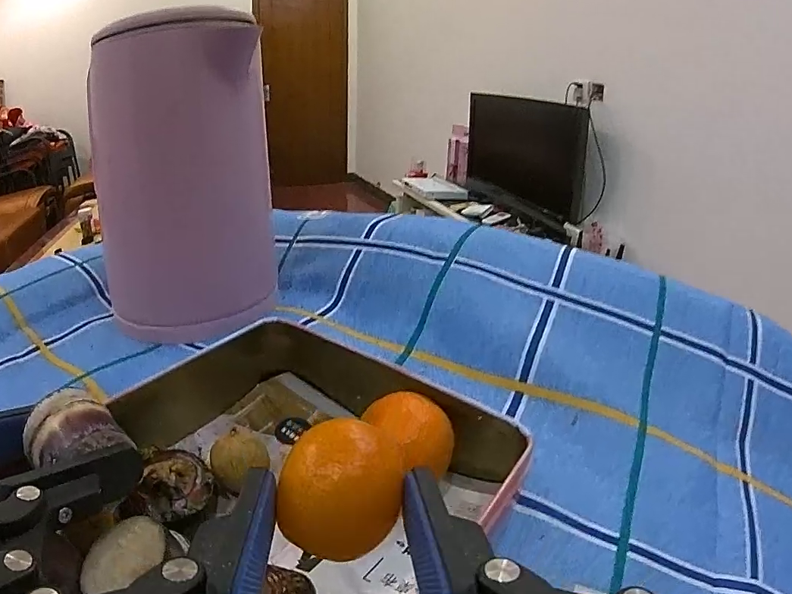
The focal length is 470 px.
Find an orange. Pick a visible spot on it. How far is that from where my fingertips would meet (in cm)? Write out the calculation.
Where the fingertips would meet: pixel (339, 490), depth ≈ 12.9 cm
Orange: pixel (340, 476), depth ≈ 11.3 cm
Forward = object depth - fingertip depth = 11.3 - 12.9 = -1.6 cm
Right of the fingertips ≈ 0.0 cm
Down from the fingertips ≈ -0.8 cm
Total distance = √(forward² + right² + down²) = √((-1.6)² + 0.0² + (-0.8)²) = 1.8 cm
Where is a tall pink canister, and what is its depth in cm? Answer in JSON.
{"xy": [176, 80], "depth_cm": 23.0}
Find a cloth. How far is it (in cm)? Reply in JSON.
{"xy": [715, 466], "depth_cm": 19.2}
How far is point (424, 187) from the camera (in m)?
2.113
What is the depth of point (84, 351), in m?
0.300
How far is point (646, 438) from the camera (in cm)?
21.1
